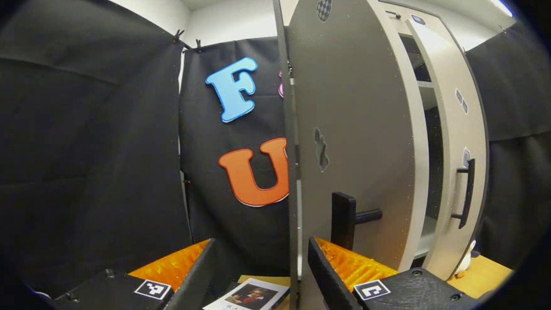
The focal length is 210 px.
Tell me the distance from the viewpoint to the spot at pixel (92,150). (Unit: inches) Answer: ~17.6 in
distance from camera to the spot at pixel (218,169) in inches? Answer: ~37.6 in
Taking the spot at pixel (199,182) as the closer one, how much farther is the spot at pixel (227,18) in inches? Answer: ~18.6 in
